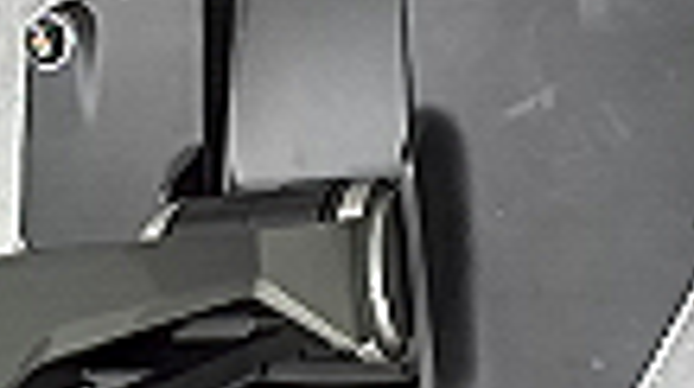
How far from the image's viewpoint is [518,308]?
0.37 metres

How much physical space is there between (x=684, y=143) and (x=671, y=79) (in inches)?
1.69

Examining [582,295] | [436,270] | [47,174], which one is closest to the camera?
[582,295]

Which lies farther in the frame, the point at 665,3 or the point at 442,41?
the point at 442,41

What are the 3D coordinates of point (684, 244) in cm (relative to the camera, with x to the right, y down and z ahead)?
(20.8, 3.1, 34.2)

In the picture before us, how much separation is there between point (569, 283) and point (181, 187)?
1.066 ft

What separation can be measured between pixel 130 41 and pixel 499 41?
0.35m

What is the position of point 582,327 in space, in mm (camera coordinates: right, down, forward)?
(150, 85, 356)

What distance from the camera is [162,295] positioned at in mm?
217

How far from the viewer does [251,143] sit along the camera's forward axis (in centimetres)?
52.4

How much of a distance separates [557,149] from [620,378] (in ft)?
0.50

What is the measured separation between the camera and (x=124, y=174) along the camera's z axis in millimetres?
542

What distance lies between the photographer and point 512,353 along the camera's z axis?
36.8 centimetres

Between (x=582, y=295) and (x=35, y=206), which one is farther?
(x=35, y=206)

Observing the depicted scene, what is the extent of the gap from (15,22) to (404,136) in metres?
0.86

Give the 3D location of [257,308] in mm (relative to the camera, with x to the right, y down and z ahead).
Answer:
(-47, 61, 308)

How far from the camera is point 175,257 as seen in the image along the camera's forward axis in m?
0.23

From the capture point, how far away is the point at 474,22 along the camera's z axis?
0.42 m

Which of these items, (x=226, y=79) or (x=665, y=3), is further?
(x=226, y=79)

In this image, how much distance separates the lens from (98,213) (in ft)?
1.80

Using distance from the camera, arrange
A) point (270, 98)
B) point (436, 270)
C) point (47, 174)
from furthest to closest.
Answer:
point (47, 174)
point (270, 98)
point (436, 270)

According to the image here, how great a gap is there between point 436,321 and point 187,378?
0.638 feet

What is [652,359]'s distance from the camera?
0.34 meters
